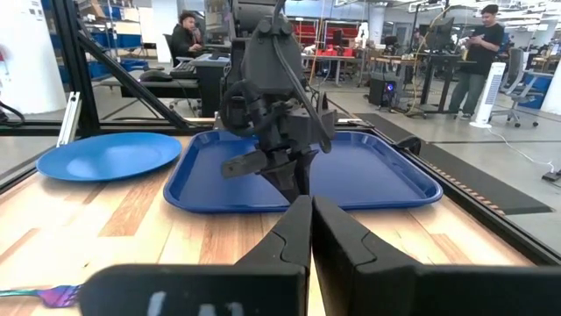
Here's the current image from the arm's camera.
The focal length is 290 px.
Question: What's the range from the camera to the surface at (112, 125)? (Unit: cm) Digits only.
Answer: 72.7

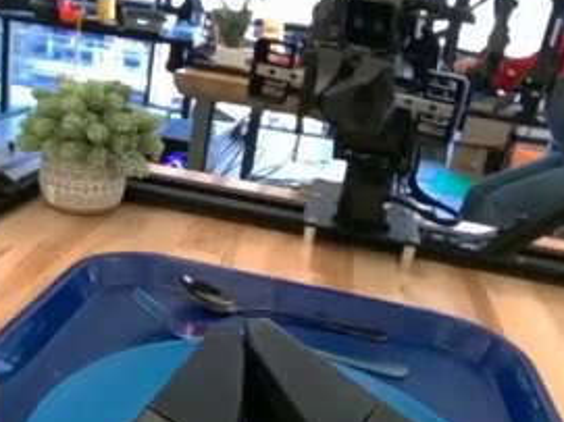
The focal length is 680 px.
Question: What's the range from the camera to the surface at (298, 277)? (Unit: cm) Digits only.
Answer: 63.8

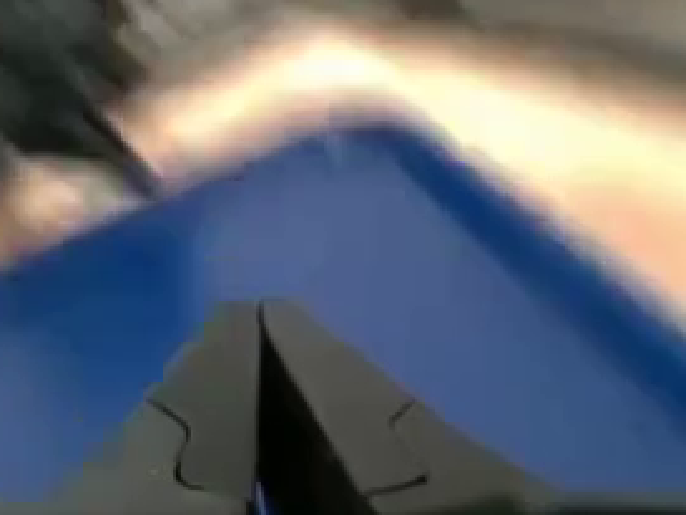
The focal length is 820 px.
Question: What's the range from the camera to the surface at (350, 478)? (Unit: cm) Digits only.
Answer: 6.7

